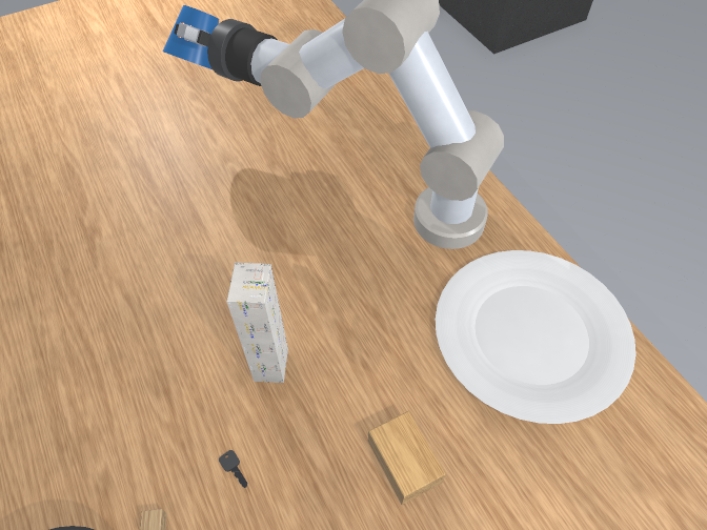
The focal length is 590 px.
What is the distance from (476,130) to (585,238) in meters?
1.411

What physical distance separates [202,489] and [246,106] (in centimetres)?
67.8

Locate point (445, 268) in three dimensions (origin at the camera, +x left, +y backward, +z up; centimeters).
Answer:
(-13.6, -87.4, -0.5)

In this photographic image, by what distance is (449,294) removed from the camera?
2.729 ft

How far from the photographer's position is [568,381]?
76.7cm

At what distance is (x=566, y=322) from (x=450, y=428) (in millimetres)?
227

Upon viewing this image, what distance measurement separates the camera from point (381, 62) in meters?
0.701

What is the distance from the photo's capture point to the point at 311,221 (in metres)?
0.926

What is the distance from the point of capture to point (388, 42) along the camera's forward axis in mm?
675

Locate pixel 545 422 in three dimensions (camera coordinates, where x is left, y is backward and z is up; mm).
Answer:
(-234, -726, -192)

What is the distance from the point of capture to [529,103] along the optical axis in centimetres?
243.0

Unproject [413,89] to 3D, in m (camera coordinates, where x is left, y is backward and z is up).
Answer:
(-0.074, -0.725, 0.215)

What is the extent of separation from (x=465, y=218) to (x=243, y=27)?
0.425m

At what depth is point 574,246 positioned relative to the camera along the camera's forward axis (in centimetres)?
201.4

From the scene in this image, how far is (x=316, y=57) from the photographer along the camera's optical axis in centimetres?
75.6

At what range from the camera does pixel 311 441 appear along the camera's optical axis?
727mm

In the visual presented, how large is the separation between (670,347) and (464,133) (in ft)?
4.531

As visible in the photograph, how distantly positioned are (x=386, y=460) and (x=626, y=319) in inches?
15.26
